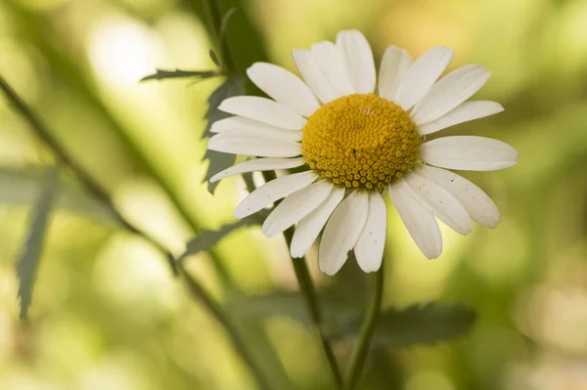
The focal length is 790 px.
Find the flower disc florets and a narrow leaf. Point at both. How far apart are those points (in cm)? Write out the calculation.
Flower disc florets: at (360, 142), depth ≈ 11.3 cm
Narrow leaf: at (36, 239), depth ≈ 13.6 cm
Offset across the image ≈ 5.6 cm
Depth offset = 13.6 - 11.3 = 2.3 cm
Total distance = √(offset across the image² + depth offset²) = √(5.6² + 2.3²) = 6.1 cm
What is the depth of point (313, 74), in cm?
12.5
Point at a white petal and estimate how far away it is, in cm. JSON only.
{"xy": [258, 166], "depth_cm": 10.8}
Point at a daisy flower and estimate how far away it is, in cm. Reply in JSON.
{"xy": [363, 148], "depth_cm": 11.3}
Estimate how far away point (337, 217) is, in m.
0.109
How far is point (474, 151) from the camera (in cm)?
11.1
